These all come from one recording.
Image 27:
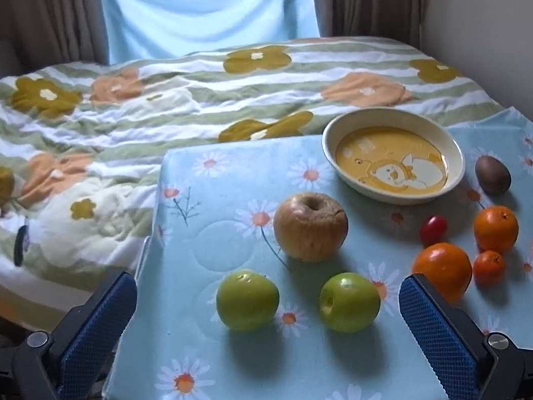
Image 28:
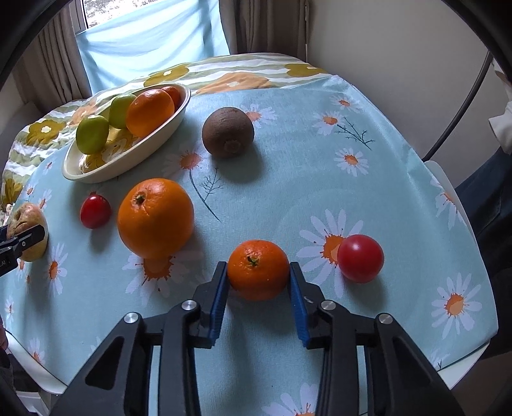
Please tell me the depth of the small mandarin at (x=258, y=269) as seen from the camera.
It's 10.0cm away.

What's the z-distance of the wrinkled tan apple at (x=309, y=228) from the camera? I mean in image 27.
Looks like 27.5cm.

